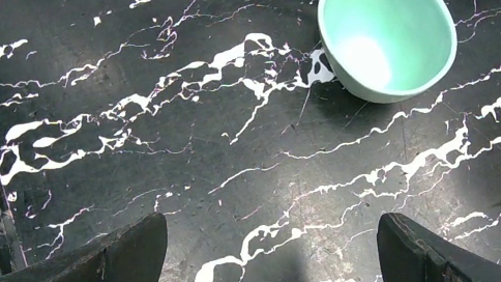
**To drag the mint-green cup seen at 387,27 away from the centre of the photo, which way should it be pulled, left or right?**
Right

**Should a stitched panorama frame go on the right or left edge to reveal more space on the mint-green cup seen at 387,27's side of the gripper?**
Right

